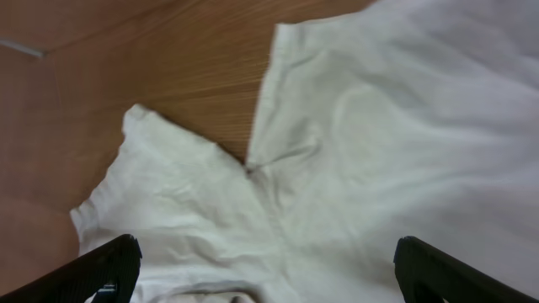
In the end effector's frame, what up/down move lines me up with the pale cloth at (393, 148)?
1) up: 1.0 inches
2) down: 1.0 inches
2)
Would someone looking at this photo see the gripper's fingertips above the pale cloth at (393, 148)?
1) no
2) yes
1)
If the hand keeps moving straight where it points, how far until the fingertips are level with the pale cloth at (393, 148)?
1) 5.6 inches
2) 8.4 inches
1)
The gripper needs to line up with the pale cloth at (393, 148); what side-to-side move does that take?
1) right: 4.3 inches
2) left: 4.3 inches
1)
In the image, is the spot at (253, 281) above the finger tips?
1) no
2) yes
1)
